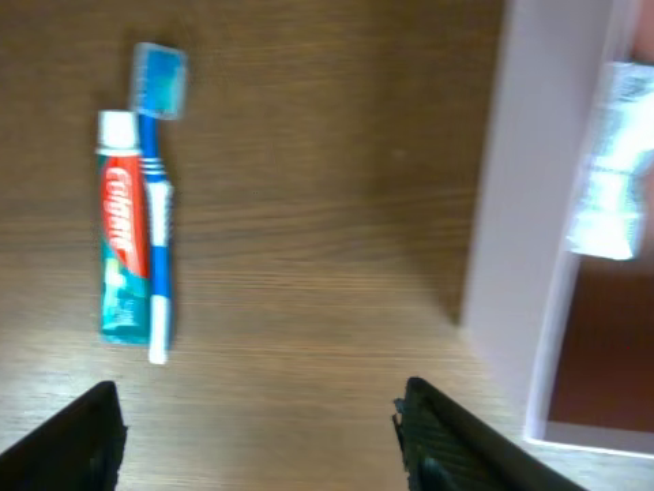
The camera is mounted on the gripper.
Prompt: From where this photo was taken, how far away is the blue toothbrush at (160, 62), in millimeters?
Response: 227mm, roughly.

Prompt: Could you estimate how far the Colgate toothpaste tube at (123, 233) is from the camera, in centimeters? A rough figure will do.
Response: Maybe 25cm.

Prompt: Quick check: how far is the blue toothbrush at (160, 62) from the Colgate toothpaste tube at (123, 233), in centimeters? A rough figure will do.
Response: I get 9cm.

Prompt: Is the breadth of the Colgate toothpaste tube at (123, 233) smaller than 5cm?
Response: Yes

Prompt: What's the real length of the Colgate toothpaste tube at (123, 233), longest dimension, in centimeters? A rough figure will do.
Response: Maybe 14cm.

